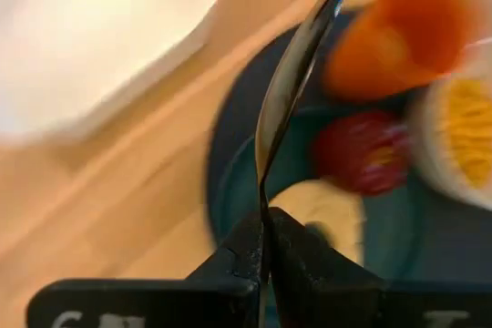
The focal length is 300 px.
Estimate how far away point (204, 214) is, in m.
0.28
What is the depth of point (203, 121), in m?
0.28
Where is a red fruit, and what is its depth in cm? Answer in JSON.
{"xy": [361, 146], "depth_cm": 22.1}
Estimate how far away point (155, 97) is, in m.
0.28
